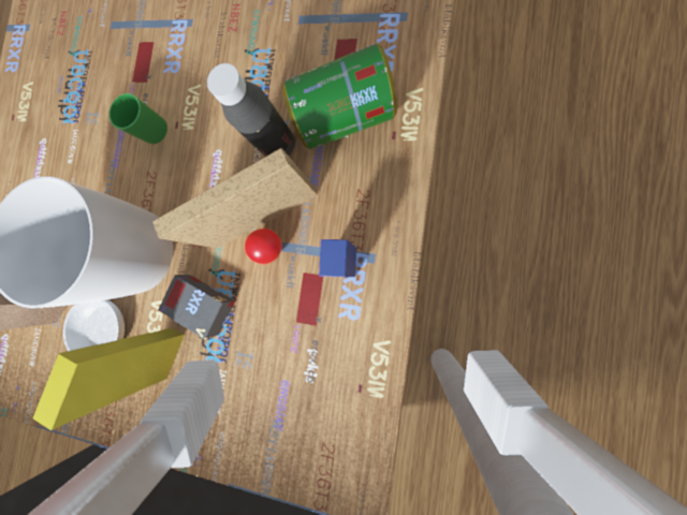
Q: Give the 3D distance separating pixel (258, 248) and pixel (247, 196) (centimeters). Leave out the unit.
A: 6.2
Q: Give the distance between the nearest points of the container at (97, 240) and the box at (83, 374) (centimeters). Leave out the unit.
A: 5.3
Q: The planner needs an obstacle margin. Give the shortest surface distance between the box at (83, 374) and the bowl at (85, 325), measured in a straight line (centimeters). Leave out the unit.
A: 5.0
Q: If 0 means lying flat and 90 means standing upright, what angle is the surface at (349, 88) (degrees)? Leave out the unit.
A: 24
